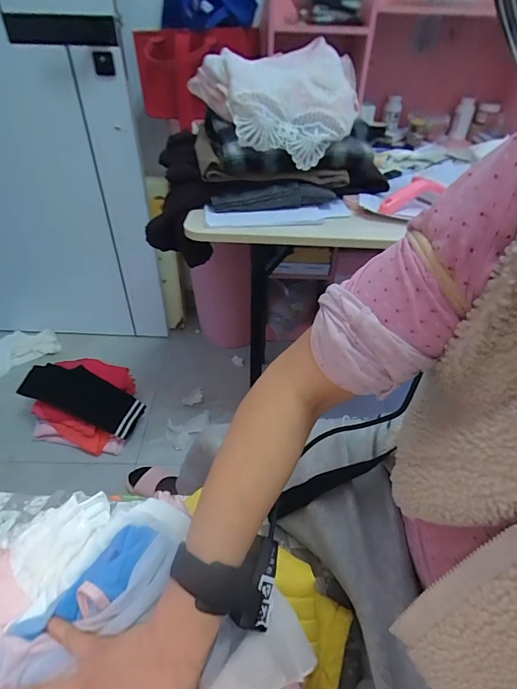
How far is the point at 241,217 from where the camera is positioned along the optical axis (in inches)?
27.75

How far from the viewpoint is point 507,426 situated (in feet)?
0.722

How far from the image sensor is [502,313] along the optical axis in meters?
0.220

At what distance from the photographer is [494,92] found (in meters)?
1.161

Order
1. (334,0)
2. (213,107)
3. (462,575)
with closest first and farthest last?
(462,575) → (213,107) → (334,0)

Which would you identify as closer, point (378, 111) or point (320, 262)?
point (378, 111)

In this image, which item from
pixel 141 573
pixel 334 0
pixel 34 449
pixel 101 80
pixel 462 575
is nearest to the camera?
pixel 462 575

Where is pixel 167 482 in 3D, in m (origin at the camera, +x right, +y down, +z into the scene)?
(-0.243, 0.369, 1.040)

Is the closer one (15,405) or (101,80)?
(101,80)

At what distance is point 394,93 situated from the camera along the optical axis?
1.136 metres

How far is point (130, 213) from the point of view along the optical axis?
138.9 centimetres

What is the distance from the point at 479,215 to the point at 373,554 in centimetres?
36.6

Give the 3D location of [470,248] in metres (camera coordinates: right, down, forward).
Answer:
(0.122, -0.055, 0.225)

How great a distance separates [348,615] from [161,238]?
2.310 feet

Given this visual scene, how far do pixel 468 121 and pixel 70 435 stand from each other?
5.057 ft

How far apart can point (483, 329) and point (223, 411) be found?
1.129 metres

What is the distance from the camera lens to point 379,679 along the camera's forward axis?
0.341m

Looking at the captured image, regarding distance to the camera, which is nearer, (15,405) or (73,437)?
(73,437)

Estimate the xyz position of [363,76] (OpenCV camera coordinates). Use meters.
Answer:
(0.265, -0.675, 0.983)

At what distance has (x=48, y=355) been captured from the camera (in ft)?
4.930

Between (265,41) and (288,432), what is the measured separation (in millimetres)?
978

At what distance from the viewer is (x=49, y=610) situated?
1.119ft

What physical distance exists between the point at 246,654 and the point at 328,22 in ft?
4.220
